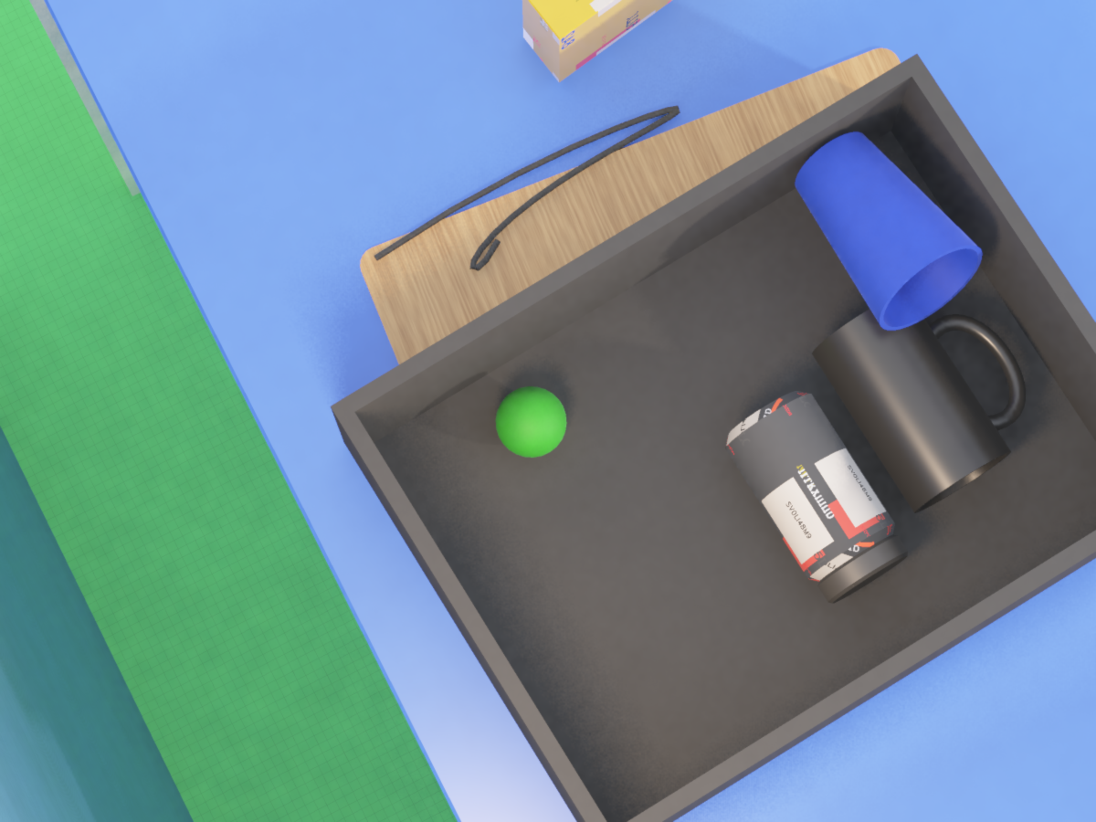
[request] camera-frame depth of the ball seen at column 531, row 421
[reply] About 1.87 meters.
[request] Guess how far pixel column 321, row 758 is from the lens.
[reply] About 2.73 meters.
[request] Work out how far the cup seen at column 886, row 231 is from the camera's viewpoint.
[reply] About 1.81 meters.
